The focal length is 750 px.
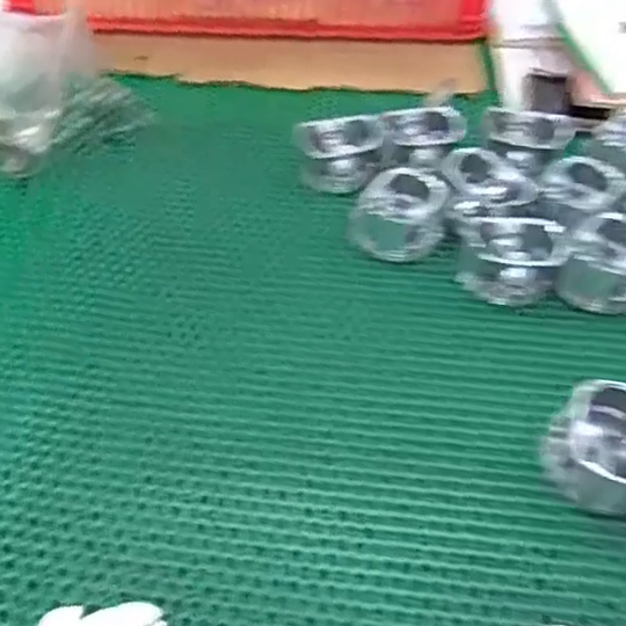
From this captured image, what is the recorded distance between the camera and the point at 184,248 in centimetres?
67.2

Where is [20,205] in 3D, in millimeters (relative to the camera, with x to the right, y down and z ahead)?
(-278, -102, 683)

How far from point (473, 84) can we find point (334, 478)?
52.8 cm

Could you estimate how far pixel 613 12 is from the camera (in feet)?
2.849

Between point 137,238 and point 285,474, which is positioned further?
point 137,238

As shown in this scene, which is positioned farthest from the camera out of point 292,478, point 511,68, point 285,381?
point 511,68

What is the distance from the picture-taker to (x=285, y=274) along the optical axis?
0.665m

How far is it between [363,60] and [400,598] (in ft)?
2.102

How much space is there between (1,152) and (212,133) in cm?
21.6

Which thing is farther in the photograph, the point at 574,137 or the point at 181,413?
the point at 574,137

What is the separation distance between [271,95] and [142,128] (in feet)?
0.573

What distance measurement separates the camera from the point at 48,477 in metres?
0.511

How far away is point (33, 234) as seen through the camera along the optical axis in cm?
66.4

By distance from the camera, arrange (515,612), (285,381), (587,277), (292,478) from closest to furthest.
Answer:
(515,612)
(292,478)
(285,381)
(587,277)

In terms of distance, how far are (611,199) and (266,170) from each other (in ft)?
1.019

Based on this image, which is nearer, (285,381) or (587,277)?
(285,381)

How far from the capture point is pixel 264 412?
1.842 ft

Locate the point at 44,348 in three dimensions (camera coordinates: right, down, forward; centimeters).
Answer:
(-21.8, 2.9, 58.8)

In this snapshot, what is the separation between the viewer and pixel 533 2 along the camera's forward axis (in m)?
0.905

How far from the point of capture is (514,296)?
25.26 inches

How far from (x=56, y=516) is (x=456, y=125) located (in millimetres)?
504

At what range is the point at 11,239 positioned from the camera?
2.162 ft

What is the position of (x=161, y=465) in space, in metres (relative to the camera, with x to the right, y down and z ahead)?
(-0.108, 0.108, 0.527)
